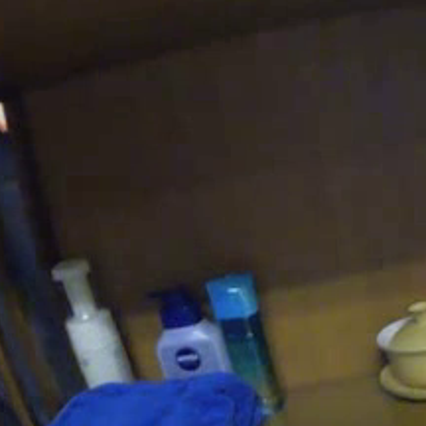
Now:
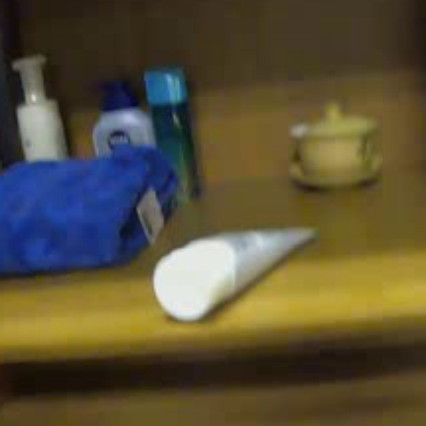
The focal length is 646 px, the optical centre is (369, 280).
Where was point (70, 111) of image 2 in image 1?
[125, 318]
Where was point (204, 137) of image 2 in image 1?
[278, 339]
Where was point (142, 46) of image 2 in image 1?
[196, 234]
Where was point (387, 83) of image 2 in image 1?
out of view
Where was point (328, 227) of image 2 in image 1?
out of view
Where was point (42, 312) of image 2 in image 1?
out of view
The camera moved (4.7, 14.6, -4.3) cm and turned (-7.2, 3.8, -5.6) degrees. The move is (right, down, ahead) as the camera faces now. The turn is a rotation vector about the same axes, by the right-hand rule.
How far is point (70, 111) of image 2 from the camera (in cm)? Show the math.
In image 1: (125, 318)
Lens distortion: too large to triangulate
Estimated depth ≈ 65.1 cm
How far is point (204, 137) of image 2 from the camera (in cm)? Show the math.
In image 1: (278, 339)
Lens distortion: too large to triangulate
Estimated depth ≈ 67.4 cm
